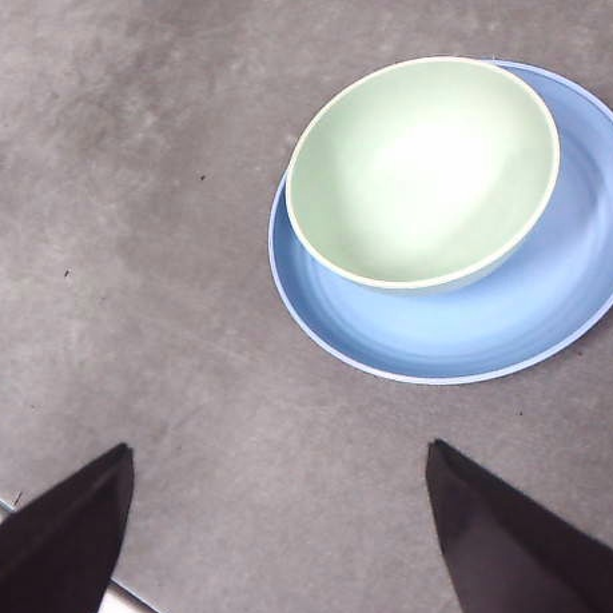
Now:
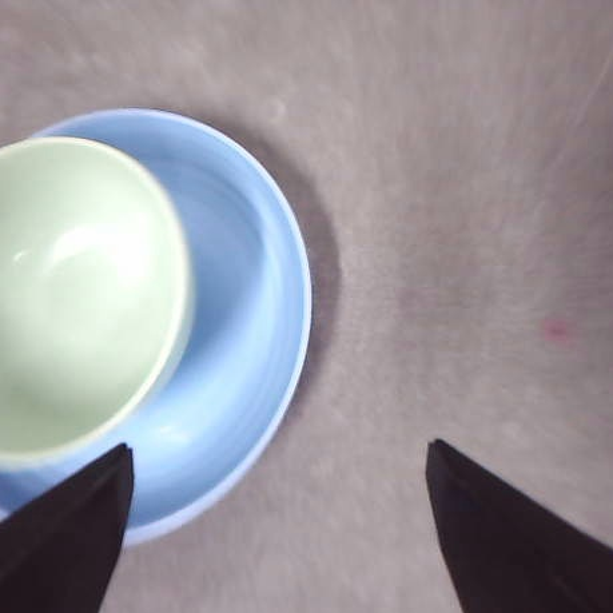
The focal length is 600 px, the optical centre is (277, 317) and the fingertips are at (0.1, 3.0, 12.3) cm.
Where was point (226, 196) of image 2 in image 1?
[573, 157]
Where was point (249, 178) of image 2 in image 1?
[608, 146]
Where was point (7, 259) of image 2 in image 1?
[367, 151]
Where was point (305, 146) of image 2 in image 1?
out of view
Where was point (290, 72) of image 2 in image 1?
out of view
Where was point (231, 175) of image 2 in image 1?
[590, 140]
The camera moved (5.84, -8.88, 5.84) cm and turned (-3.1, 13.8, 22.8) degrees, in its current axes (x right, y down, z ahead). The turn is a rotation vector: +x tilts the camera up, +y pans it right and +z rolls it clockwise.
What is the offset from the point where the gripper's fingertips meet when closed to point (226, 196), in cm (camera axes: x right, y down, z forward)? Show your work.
Same point in image 1: (573, 157)
Lens distortion: small
Without the rotation = (573, 157) rotated by (3.1, -13.8, -22.8) degrees = (333, 65)
Shift in y = 65 - 196 = -131 px
Pixels from centre = 65 - 317 = -252 px
Depth = (focal length · move down - pixels from centre · move ahead) / shift = (600 · (-8.88) - (-252) · 5.84) / (-131) = (-5328 - (-1471.68)) / (-131) = -3856.32 / (-131) = 29.4 cm
Right of the camera = (x - centre x) · depth / focal length = (226 - 277) · 29.4 / 600 = -2.5 cm
Down from the camera = (y - centre y) · depth / focal length = (196 - 317) · 29.4 / 600 = -5.9 cm
From the fingertips = (right, down, depth) - fingertips = (-2.5, -5.9, 29.4) - (0.1, 3.0, 12.3) = (-2.6, -8.9, 17.1) cm
Would closing now pinch that exact spot? no
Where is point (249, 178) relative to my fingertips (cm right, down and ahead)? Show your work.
Same point in image 1: (608, 146)
Lens distortion: small
Without the rotation = (608, 146) rotated by (3.1, -13.8, -22.8) degrees = (358, 45)
Shift in y = 45 - 178 = -133 px
Pixels from centre = 45 - 317 = -272 px
Depth = (focal length · move down - pixels from centre · move ahead) / shift = (600 · (-8.88) - (-272) · 5.84) / (-133) = (-5328 - (-1588.48)) / (-133) = -3739.52 / (-133) = 28.1 cm
Right of the camera = (x - centre x) · depth / focal length = (249 - 277) · 28.1 / 600 = -1.3 cm
Down from the camera = (y - centre y) · depth / focal length = (178 - 317) · 28.1 / 600 = -6.5 cm
From the fingertips = (right, down, depth) - fingertips = (-1.3, -6.5, 28.1) - (0.1, 3.0, 12.3) = (-1.4, -9.5, 15.8) cm
Would closing now pinch that exact spot? no
